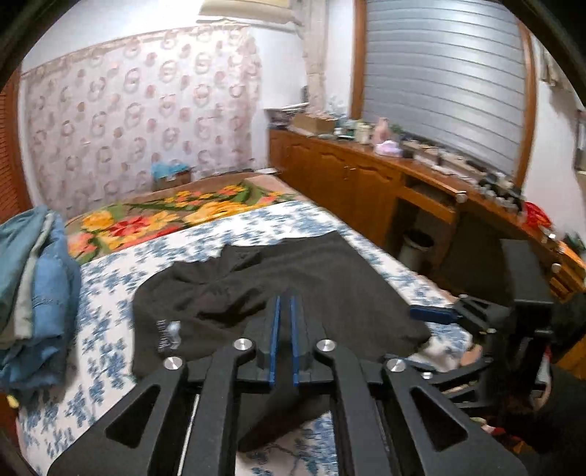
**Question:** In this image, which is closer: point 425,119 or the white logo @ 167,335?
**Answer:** white logo @ 167,335

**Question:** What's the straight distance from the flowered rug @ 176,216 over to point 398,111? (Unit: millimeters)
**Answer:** 1555

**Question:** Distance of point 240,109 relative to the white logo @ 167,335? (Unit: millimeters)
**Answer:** 2013

